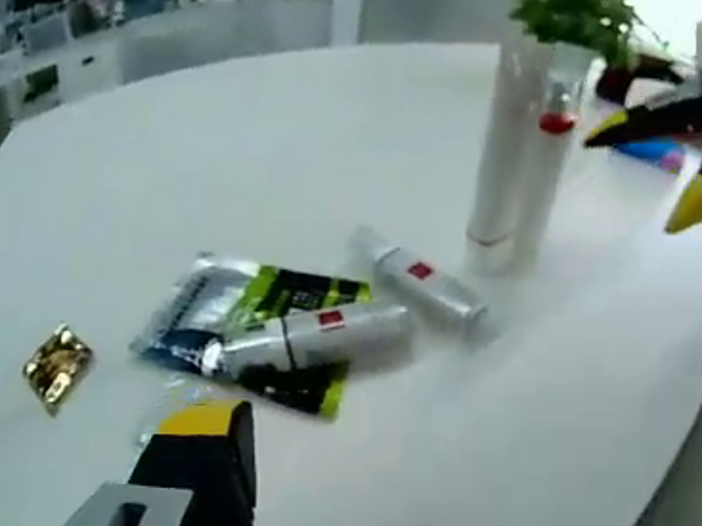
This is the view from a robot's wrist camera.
Camera distance of the spot at 364,433? Answer in millimeters. Leave out the unit. 222
Depth ordering question: the spot at 433,83 in front of the spot at 186,123 relative to the camera? True or false? false
Is it the spot at 563,2 or the spot at 312,29 that's closer to the camera? spot at 563,2
From where this photo was taken, how far away is the spot at 337,350? Answer in millimeters. Leave out the unit. 246
depth of the spot at 624,519
Answer in millimeters. Leave out the unit. 154
